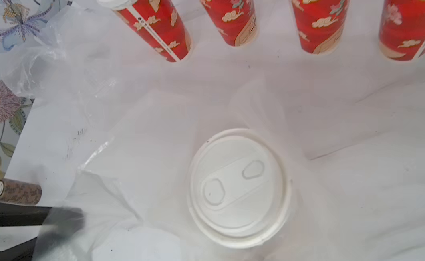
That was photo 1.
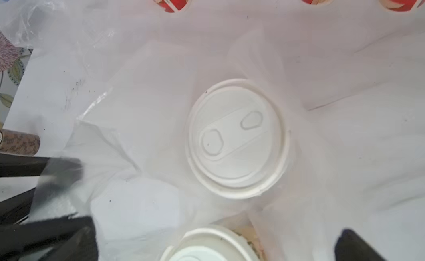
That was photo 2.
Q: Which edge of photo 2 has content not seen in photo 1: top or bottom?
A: bottom
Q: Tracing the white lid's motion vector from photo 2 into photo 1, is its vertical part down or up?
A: down
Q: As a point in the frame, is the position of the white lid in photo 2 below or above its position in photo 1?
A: above
